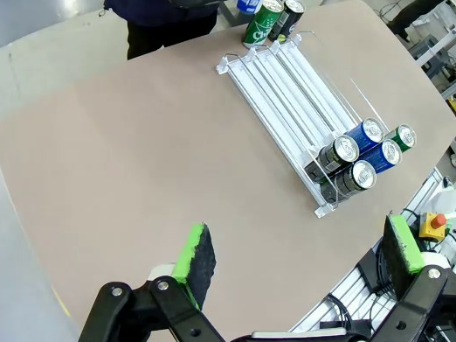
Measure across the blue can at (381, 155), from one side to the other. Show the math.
Physical size ≈ 4.8 cm
Edge pixels: (375, 146), (390, 167)
Apparent size = √((390 - 375)² + (167 - 146)²) = 26 px
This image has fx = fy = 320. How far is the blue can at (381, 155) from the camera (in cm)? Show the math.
Depth = focal length · physical size / apparent size = 320 · 4.8 / 26 = 59.1 cm
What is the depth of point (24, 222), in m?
0.384
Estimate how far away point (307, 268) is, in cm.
55.6
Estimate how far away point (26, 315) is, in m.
0.426
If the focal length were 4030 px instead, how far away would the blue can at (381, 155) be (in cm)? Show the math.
Depth = focal length · physical size / apparent size = 4030 · 4.8 / 26 = 744.0 cm
